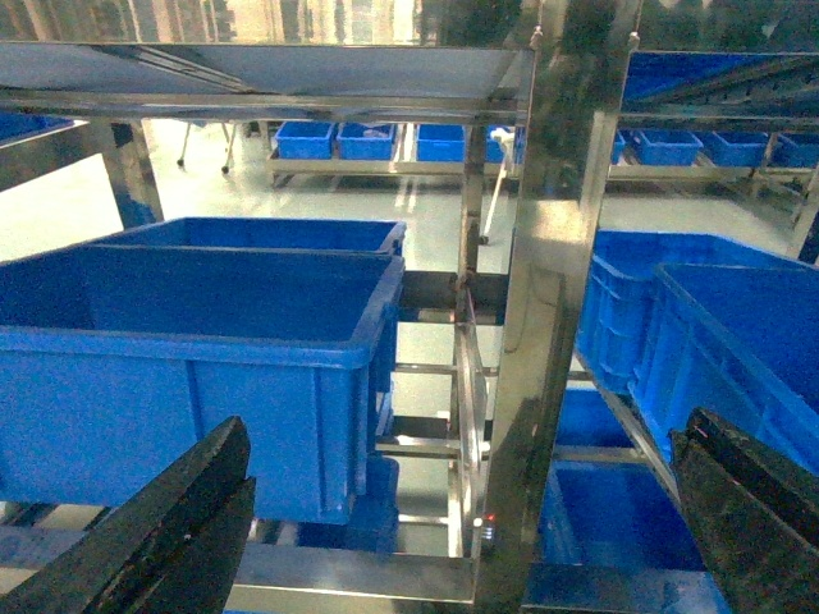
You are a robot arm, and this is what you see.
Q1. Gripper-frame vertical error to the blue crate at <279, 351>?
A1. down by 14.0 centimeters

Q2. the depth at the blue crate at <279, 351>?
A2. roughly 37.4 centimeters

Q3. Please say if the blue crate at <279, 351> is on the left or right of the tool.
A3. left

